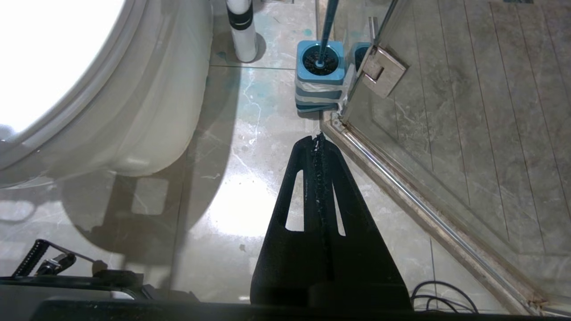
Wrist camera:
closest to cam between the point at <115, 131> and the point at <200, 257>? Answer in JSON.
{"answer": "point at <115, 131>"}
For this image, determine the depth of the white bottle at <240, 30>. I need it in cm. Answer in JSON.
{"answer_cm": 66.8}
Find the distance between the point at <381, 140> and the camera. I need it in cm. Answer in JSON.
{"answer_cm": 59.5}
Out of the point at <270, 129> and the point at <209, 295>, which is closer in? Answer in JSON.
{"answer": "point at <209, 295>"}
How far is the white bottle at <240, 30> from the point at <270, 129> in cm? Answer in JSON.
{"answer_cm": 23.9}
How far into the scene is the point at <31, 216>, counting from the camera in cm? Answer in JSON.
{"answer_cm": 65.6}
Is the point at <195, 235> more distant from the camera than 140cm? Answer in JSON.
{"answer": false}
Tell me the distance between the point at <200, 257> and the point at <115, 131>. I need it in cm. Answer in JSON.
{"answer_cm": 39.9}
